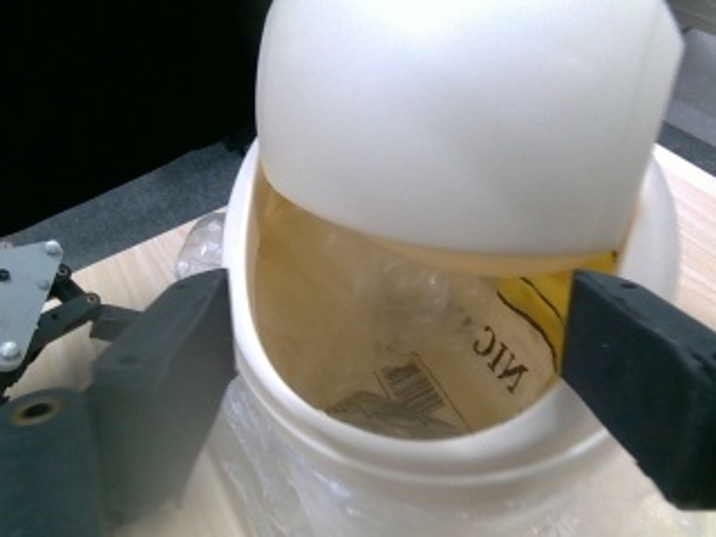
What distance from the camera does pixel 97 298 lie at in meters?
0.274

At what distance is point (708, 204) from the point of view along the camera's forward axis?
35.8 centimetres

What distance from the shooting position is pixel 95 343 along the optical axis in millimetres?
311

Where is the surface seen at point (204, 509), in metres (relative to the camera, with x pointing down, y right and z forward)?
(0.122, -0.078, 0.246)

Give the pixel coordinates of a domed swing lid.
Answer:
(464, 124)

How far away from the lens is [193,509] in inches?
9.70

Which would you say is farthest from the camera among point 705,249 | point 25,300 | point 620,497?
point 705,249

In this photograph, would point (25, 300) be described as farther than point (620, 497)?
No

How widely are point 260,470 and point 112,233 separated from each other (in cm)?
113.4

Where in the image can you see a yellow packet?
(538, 303)

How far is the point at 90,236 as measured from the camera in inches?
47.73

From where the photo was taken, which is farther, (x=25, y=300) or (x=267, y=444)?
(x=267, y=444)

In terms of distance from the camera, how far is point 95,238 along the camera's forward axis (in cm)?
120.9

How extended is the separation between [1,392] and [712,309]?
385 millimetres

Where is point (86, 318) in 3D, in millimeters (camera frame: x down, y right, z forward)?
(28, -153, 271)

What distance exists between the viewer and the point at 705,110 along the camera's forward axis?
1589 millimetres

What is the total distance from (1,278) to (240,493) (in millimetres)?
150

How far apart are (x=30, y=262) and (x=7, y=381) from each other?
52 mm

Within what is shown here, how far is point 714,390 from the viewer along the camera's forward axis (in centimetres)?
6.5
